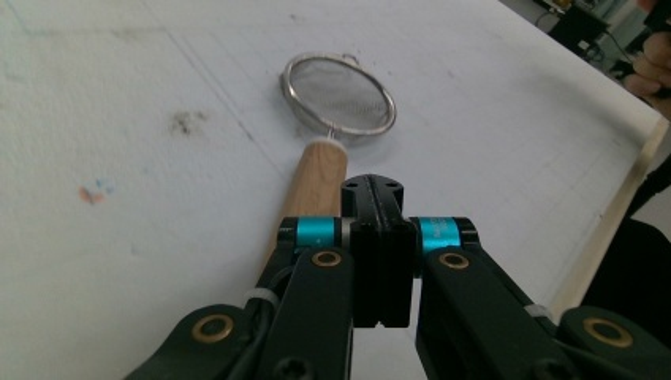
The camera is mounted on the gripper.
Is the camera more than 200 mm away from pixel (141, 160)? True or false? false
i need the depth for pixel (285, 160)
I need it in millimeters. 168 mm
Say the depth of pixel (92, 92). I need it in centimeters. 15.1 cm
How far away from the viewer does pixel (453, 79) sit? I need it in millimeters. 305 mm
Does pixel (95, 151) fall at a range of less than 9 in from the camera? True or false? true
